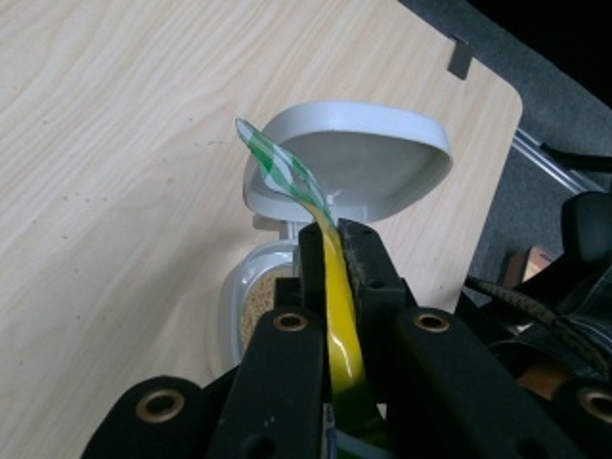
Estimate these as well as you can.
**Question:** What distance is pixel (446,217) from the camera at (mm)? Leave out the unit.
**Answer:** 359

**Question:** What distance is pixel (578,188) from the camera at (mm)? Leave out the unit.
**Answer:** 1311

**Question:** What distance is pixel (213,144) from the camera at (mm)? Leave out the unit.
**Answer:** 309

